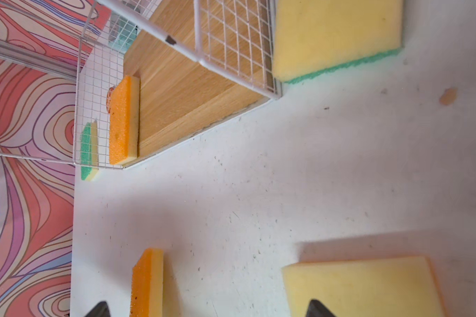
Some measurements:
Please report the up or down distance, in the wrist camera image, between the gripper's pointing line and the sponge at pixel (337, 10). (in cm)
Answer: up by 10.8cm
How far forward of the tool tip is the sponge at pixel (337, 10), along the tool axis, in cm?
Answer: 9.6cm
Sideways distance, fingertips to the sponge at pixel (337, 10), in cm?
Answer: right by 7.8cm
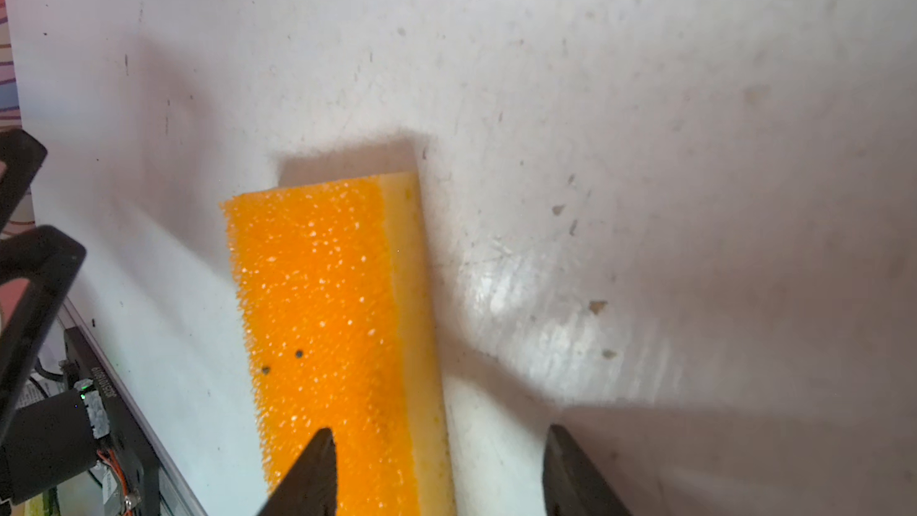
Please report the up or down distance, in the wrist camera image, between the gripper's pointing line and the sponge at pixel (326, 246). (in cm)
Answer: up by 3.1cm
How far forward of the tool tip is the sponge at pixel (326, 246), along the tool axis, in cm?
Answer: 3.3cm
Sideways distance, fingertips to the sponge at pixel (326, 246), in cm?
Answer: left by 2.6cm
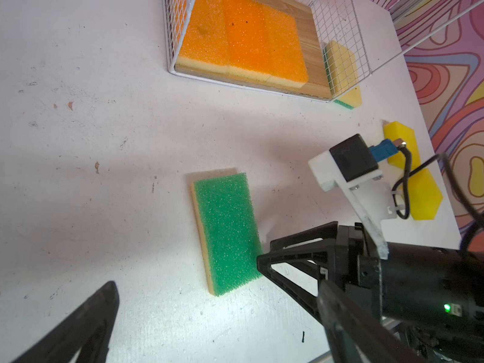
Please report the up or down distance, in the wrist camera image, between the gripper's pointing line and the orange sponge at pixel (289, 68). (in cm)
Answer: up by 8.8cm
How far forward of the tool tip is the orange sponge at pixel (289, 68), along the tool axis, in cm?
Answer: 28.0cm
Sideways distance, fingertips to the orange sponge at pixel (289, 68), in cm?
Answer: right by 11.3cm
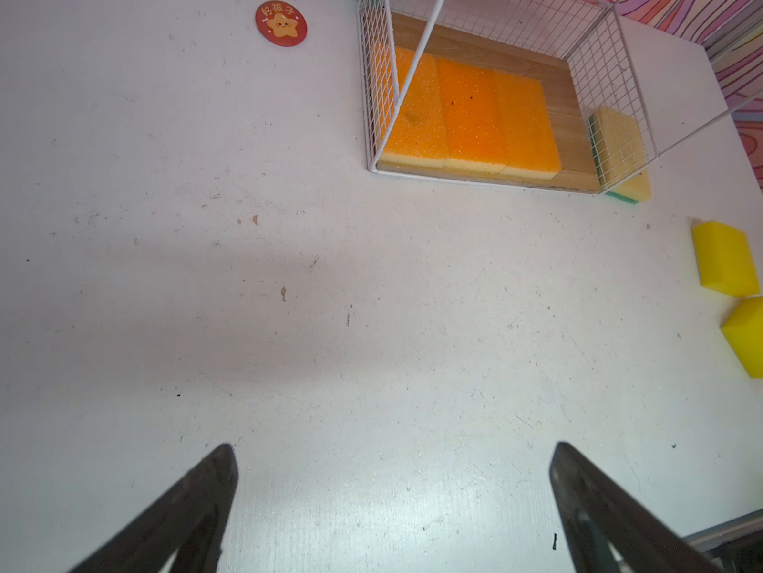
Please report the up or down distance, in the wrist camera image, between the gripper's pointing line and the round orange disc at pixel (280, 20). (in cm)
Answer: up by 16.3cm
How far forward of the tool tip is the round orange disc at pixel (280, 20), along the tool axis, in cm?
Answer: 33.9cm
Sideways distance, fingertips to the round orange disc at pixel (280, 20), in cm?
Answer: left by 10.9cm
